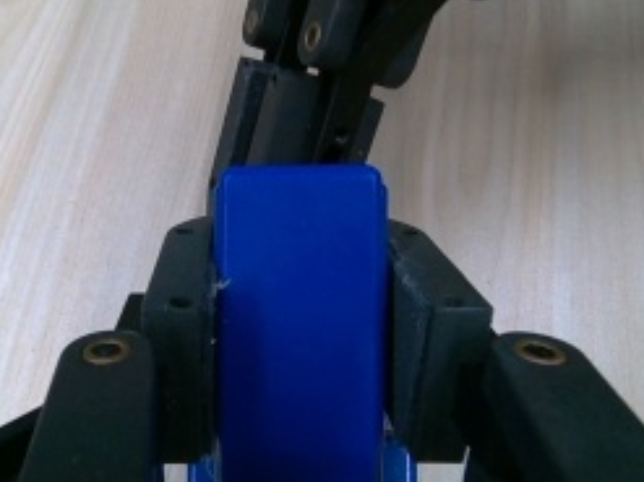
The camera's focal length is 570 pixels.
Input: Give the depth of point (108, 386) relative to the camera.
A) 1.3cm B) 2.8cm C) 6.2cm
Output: C
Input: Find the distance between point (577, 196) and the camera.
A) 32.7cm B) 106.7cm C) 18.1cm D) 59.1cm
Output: C
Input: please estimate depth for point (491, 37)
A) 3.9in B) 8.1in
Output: B
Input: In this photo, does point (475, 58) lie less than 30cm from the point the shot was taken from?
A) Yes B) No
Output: A
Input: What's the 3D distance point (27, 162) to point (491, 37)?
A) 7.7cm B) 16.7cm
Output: B
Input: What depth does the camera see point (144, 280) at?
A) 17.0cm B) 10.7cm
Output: A
